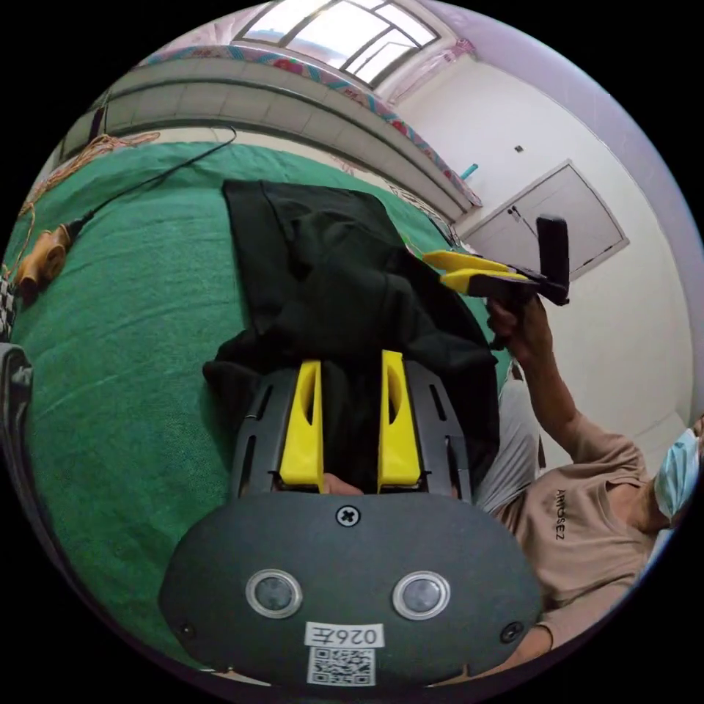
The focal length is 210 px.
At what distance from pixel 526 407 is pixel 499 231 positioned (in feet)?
7.886

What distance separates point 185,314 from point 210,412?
8.3cm

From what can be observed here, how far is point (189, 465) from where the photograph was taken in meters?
0.101

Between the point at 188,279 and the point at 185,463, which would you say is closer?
the point at 185,463

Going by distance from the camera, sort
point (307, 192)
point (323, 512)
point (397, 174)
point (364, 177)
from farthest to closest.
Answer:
point (397, 174) > point (364, 177) > point (307, 192) > point (323, 512)

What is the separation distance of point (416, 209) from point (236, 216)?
74.9 cm

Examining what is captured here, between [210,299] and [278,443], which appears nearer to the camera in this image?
[278,443]

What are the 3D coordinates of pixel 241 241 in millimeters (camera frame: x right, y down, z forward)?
(-122, -125, 182)

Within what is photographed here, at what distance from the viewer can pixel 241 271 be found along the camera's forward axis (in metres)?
0.176

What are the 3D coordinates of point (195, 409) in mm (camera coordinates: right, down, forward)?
(-113, 37, 118)

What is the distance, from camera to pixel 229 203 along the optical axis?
0.635 feet

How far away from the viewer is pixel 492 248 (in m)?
1.893

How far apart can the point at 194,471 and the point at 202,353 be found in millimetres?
88

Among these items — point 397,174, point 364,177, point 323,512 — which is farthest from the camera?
point 397,174

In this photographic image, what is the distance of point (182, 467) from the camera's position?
0.321 ft

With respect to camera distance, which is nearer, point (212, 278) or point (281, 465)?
point (281, 465)

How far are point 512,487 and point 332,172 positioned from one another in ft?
2.885

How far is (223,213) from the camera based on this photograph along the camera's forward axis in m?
0.188

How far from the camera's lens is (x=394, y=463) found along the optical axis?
0.216 feet

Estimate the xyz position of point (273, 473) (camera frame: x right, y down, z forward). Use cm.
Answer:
(-2.8, 4.0, 6.2)

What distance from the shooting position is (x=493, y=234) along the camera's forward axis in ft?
5.980

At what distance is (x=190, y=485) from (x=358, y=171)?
0.910m

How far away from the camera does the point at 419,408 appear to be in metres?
0.085
